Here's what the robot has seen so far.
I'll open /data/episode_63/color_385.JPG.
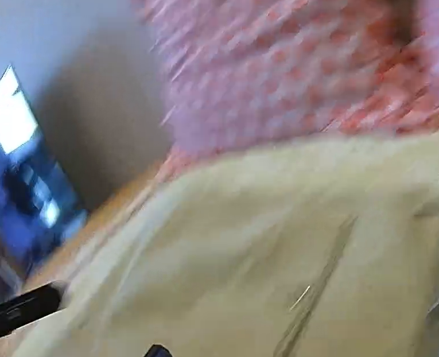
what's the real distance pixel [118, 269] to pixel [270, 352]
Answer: 26.6 centimeters.
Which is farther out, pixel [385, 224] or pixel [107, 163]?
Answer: Pixel [107, 163].
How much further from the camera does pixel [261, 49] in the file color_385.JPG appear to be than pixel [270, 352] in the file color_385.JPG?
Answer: 33.1 centimeters.
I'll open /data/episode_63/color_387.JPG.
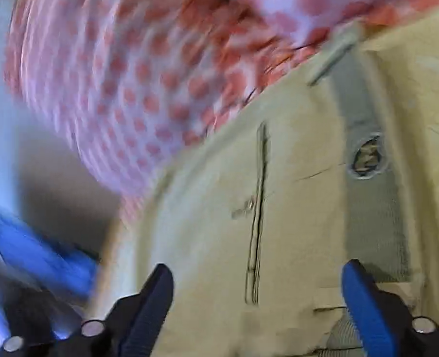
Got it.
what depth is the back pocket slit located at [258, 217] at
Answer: 18.1 centimeters.
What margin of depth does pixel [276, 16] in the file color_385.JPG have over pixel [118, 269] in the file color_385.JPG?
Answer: 8.5 centimeters.
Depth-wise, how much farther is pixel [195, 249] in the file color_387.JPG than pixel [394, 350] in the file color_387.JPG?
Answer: 18.0 centimeters.
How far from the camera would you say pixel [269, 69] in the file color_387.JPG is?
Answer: 28.5 centimeters.
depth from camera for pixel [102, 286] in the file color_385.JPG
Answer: 37.9 centimeters.
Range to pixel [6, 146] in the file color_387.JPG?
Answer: 80.7 centimeters.
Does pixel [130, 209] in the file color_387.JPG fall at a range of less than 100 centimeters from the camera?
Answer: Yep.
